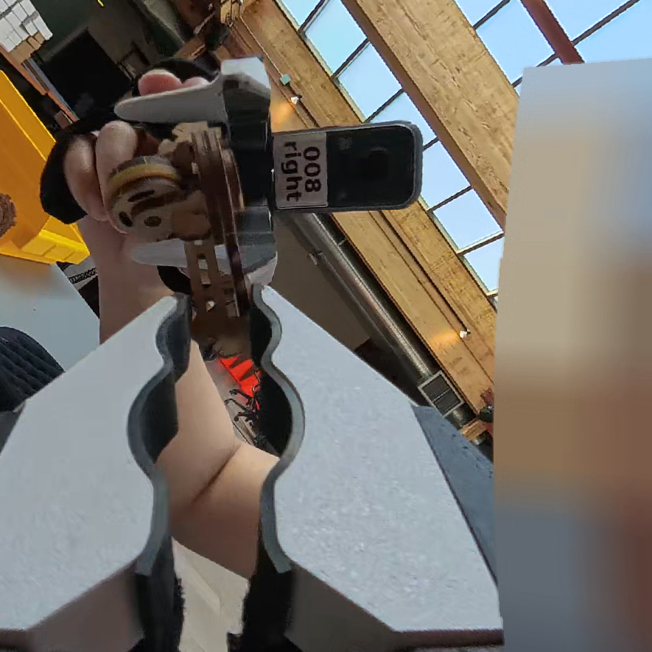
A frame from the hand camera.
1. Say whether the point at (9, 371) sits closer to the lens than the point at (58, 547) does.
No
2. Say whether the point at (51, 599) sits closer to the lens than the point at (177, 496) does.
Yes
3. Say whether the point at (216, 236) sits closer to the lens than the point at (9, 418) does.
No
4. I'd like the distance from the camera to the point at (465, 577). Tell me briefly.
Somewhere near 7.2 cm.
